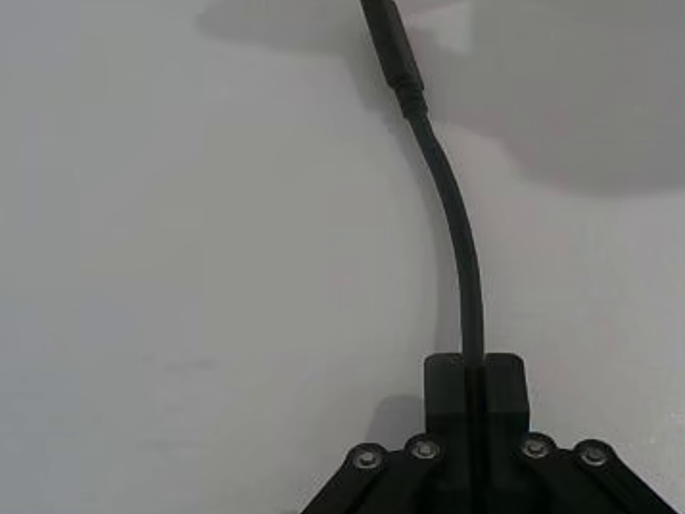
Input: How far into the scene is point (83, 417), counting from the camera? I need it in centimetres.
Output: Estimated at 19.6cm.
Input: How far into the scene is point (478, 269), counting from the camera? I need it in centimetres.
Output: Estimated at 18.7cm.
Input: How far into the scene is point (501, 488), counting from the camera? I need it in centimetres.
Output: Estimated at 14.4cm.
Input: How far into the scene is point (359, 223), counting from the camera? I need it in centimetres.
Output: Estimated at 20.7cm.
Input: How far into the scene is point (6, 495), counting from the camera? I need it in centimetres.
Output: Estimated at 19.0cm.
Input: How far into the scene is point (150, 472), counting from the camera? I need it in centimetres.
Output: Estimated at 18.8cm.
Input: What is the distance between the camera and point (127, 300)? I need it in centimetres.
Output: It's roughly 20.7cm from the lens.
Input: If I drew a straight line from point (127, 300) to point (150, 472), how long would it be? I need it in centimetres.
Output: Somewhere around 4.6cm.
